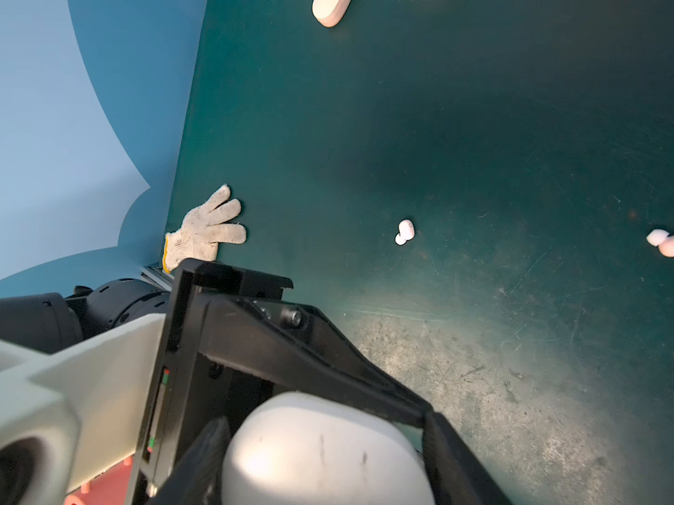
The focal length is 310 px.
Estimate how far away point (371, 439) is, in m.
0.08
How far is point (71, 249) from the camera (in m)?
0.57
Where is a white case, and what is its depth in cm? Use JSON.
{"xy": [325, 480], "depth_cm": 7.7}
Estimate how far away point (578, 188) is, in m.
0.28
